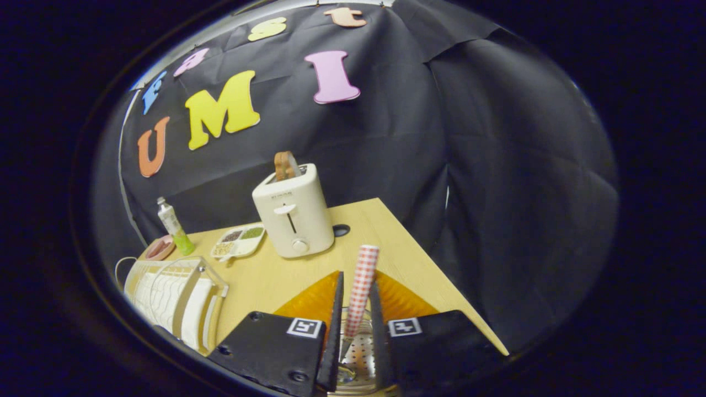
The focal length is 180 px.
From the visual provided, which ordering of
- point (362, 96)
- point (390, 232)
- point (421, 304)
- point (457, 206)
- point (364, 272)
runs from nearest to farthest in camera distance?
point (421, 304)
point (364, 272)
point (390, 232)
point (362, 96)
point (457, 206)

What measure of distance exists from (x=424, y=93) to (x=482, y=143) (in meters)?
0.321

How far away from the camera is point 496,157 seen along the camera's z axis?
16.34 inches

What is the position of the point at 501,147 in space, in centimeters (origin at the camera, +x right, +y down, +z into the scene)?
(43.6, -19.4, 38.1)

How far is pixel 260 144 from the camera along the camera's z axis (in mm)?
519

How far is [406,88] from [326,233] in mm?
656

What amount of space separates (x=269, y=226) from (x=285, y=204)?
0.210 ft

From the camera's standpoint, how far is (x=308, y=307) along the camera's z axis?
0.272 feet

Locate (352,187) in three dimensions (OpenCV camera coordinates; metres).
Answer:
(-0.022, -0.062, 0.643)

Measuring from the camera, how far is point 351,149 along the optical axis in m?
0.595

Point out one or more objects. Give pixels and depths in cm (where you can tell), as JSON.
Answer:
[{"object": "green bottle", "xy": [175, 227]}, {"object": "small pink dish", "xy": [160, 248]}, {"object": "divided snack tray", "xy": [239, 241], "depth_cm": 40.0}, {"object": "red-and-white checked handle", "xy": [361, 278], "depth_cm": 11.2}, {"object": "dish rack", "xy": [176, 295]}, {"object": "wooden table", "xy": [265, 276], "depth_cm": 29.3}]

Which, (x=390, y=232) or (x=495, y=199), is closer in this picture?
(x=390, y=232)

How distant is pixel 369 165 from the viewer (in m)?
0.626

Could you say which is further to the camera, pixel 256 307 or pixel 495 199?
pixel 495 199

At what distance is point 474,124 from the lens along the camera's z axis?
1.485ft

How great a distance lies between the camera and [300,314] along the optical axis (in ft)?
0.245

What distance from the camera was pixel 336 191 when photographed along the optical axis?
63.6cm

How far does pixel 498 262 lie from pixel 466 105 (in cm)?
65.5
